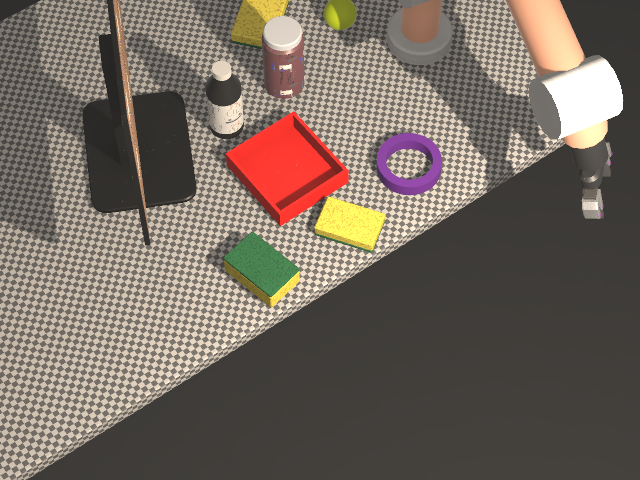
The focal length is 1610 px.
The sponge @ (261, 269) appears at a camera distance of 2.47m.
Of the pair the bottle @ (224, 102) and the surface at (565, 377), the one farther out is the surface at (565, 377).
Of the two, the surface at (544, 90) and the monitor @ (153, 137), the one nearest the camera is the surface at (544, 90).
The estimated depth of the surface at (73, 377) from the camera is 2.42m.
The camera sees the surface at (334, 30) at a depth of 2.76m.
The distance from the camera to the surface at (326, 185) is 2.56m.
The surface at (258, 0) is at a depth of 2.76m.
